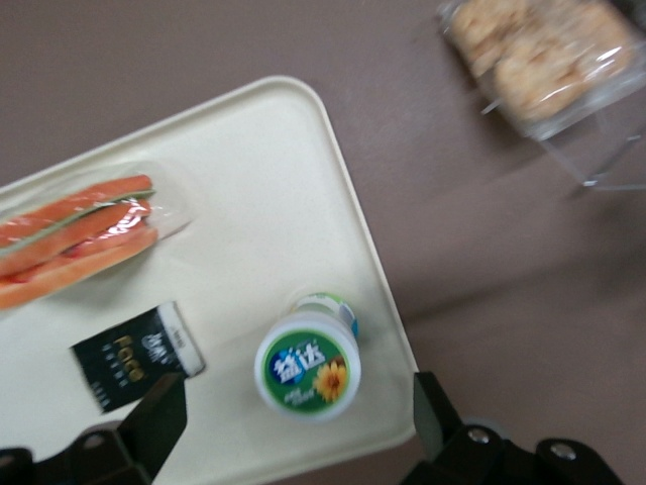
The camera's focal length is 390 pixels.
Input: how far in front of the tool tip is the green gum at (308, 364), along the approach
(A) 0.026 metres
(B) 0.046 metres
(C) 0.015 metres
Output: (A) 0.026 metres
